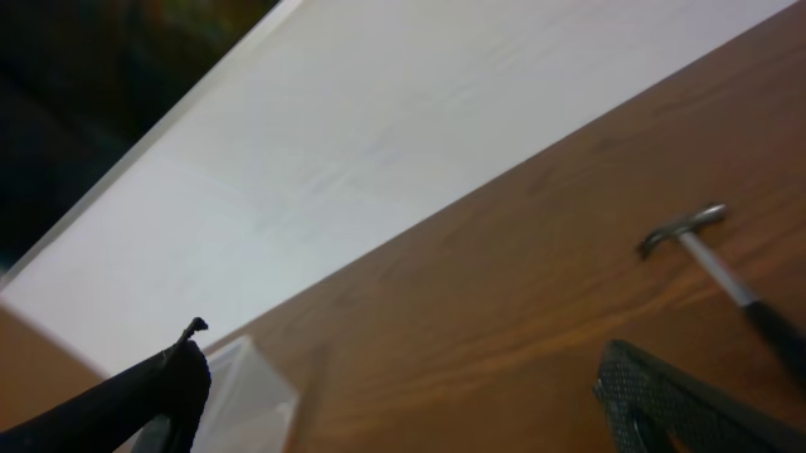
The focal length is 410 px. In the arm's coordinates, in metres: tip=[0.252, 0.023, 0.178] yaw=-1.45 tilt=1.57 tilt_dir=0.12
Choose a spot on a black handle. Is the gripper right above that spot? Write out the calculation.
Black handle: at (782, 335)
Going straight down, the gripper lands: below the picture
Offset right in the picture ≈ 0.116 m
Offset up in the picture ≈ 0.104 m
Picture right, in the arm's axes = (cos(yaw), sin(yaw)) = (cos(-1.45), sin(-1.45)) = (0.121, -0.993)
Picture up, in the arm's axes = (-sin(yaw), cos(yaw)) = (0.993, 0.121)
Move = offset right × picture right + offset up × picture up = 0.116 × (0.121, -0.993) + 0.104 × (0.993, 0.121) = (0.117, -0.103) m
New position = tip + move = (0.252, 0.023) + (0.117, -0.103) = (0.369, -0.080) m
Distance to move = √(0.117² + (-0.103)²) = 0.156 m
Lined up (within 0.02 m)? 0.156 ≥ 0.02, so no
